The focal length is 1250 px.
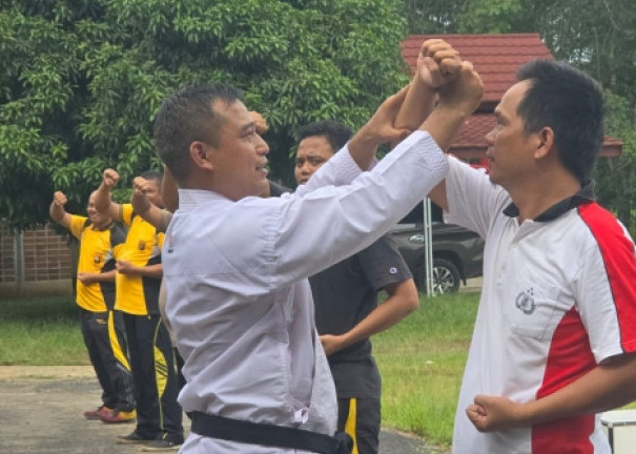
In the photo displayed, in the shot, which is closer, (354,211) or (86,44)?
(354,211)

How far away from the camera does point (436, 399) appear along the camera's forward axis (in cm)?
1019

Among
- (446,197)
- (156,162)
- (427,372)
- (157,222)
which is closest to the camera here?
(446,197)

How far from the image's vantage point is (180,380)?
8.58 metres

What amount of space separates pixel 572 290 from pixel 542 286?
0.07 m

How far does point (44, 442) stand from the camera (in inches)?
365

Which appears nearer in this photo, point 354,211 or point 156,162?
point 354,211

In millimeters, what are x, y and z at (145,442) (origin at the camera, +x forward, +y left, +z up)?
(9172, 1266, -1587)

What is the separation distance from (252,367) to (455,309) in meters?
15.4

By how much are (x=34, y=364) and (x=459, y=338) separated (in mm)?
5056

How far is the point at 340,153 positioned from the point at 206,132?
1.38ft

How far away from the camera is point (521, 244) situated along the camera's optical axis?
3.23 meters

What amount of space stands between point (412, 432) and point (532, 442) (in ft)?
20.0

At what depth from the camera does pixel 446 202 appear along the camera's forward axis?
3.67m

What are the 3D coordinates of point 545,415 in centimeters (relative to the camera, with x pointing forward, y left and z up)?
(307, -56, -46)

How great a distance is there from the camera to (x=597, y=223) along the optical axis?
3127 millimetres

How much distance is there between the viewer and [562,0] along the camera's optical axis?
3094 centimetres

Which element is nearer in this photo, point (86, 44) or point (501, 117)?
point (501, 117)

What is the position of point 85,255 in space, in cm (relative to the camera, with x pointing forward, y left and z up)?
(1018, 190, -24)

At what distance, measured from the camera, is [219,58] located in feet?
55.9

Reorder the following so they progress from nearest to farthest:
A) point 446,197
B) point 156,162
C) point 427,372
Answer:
point 446,197 < point 427,372 < point 156,162

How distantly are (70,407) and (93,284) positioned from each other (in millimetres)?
1383

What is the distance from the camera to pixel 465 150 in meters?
19.0
